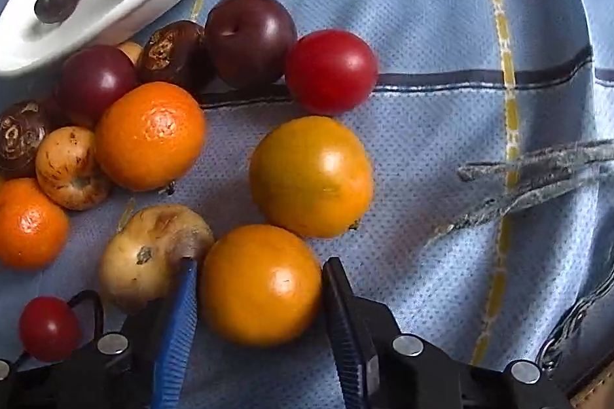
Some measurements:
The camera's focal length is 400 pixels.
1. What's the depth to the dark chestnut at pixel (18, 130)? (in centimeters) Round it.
About 17 cm
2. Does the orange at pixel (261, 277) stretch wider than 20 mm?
Yes
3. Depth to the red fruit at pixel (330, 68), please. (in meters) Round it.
About 0.13 m
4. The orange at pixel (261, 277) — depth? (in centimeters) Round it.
About 11 cm
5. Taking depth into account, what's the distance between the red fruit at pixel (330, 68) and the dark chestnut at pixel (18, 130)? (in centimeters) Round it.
About 15 cm
